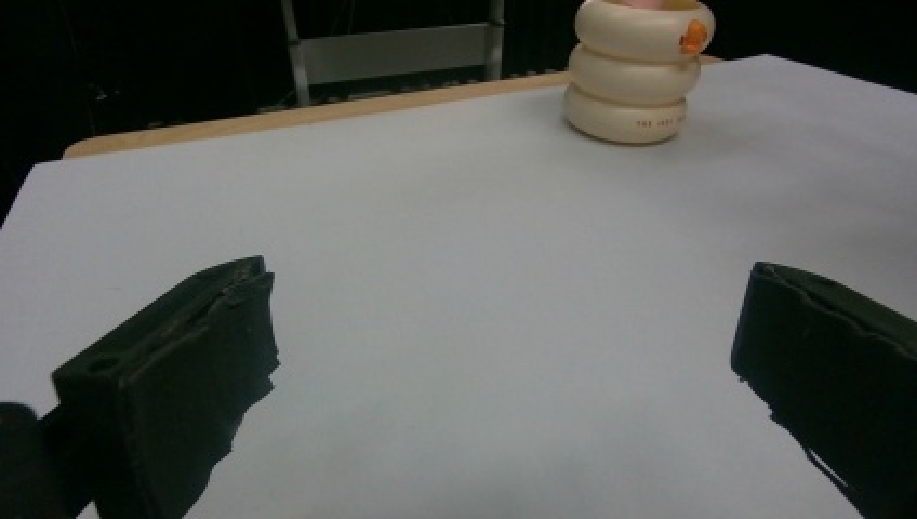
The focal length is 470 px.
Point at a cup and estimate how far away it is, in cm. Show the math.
Location: (636, 74)
Endpoints: (569, 60), (698, 77)
Span in pixels = √((698 − 569)² + (77 − 60)²) = 130 px
True span ≈ 9.9 cm
Depth = focal length × true span / span in pixels = 470 × 9.9 / 130 = 35.8 cm
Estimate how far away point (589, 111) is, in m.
0.381
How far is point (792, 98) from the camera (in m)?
0.483
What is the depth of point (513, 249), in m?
0.270
